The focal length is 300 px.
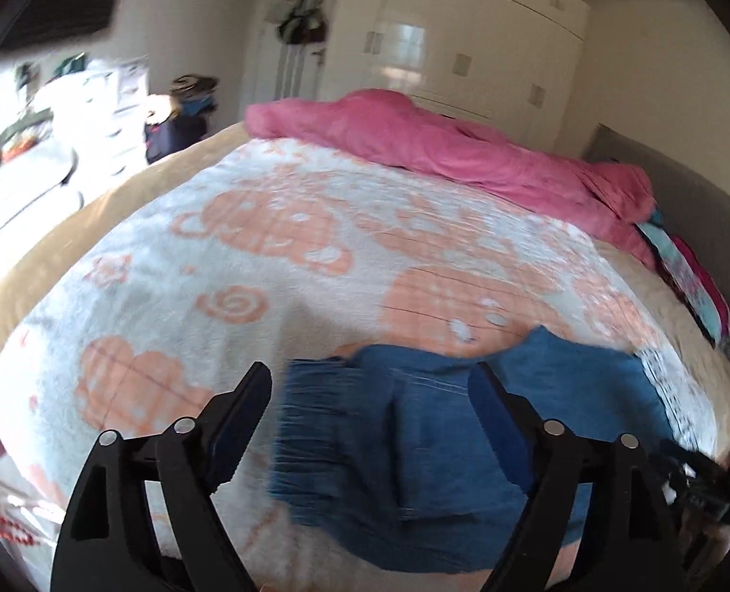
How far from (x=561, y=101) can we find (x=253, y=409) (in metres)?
3.349

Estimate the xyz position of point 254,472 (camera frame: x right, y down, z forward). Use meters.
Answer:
(-0.072, 0.114, 0.156)

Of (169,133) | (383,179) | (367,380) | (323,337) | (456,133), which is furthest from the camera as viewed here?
(169,133)

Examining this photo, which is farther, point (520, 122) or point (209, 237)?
point (520, 122)

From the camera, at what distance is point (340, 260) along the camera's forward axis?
1.151ft

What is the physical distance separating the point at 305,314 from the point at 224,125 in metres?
3.208

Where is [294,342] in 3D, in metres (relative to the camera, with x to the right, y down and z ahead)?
(-0.060, 0.039, 0.246)

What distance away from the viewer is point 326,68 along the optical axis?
201.2 cm

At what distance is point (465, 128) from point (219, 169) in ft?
3.928

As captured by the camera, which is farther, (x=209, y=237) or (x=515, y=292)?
(x=515, y=292)

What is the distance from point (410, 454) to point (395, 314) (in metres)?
0.162

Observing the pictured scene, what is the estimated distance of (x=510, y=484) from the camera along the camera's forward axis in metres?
0.167

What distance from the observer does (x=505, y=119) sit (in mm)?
2199

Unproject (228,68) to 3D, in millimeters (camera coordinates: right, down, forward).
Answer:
(-1358, -2244, 2037)

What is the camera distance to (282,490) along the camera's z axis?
4.89 inches

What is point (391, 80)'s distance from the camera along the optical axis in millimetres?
2084

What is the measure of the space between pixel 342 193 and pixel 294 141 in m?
0.237

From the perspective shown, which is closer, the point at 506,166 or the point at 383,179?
the point at 383,179

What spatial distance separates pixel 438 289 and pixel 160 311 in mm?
307

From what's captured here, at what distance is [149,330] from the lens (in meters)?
0.210

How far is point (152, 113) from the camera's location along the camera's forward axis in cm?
98.1

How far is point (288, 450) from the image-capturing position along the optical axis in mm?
136

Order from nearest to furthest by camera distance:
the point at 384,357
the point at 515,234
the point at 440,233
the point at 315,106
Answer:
the point at 384,357
the point at 440,233
the point at 515,234
the point at 315,106
